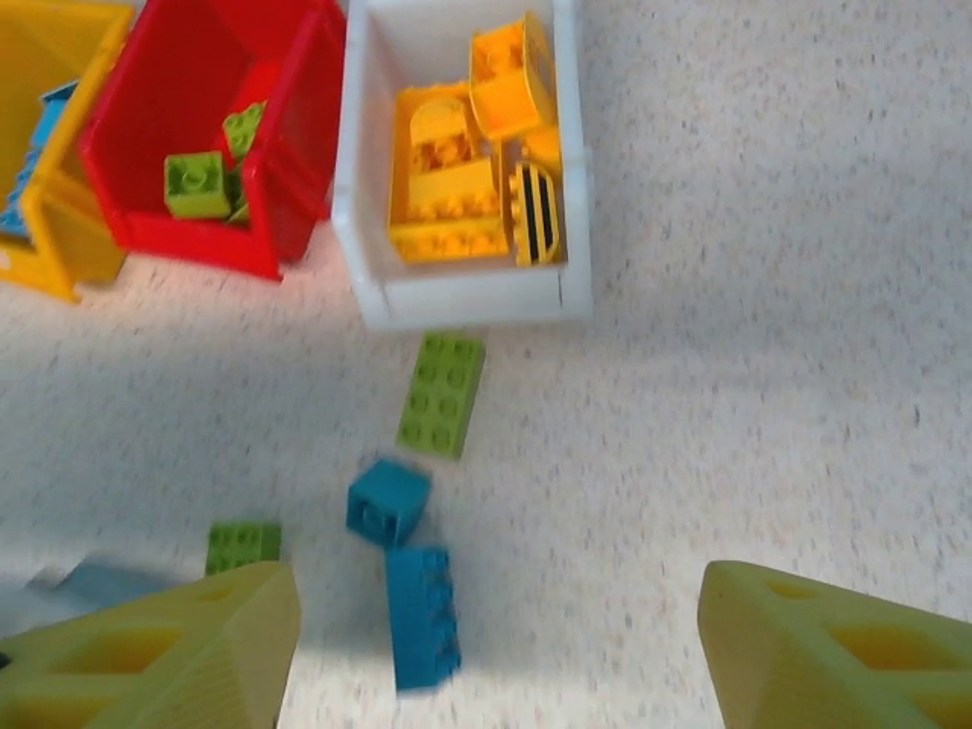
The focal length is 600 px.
Rotating the image by a full turn, which half holds the red bin near (201,59), right or left?
left
With the camera held level facing south, which way from centre lies the red bin near (201,59), east or west?
east
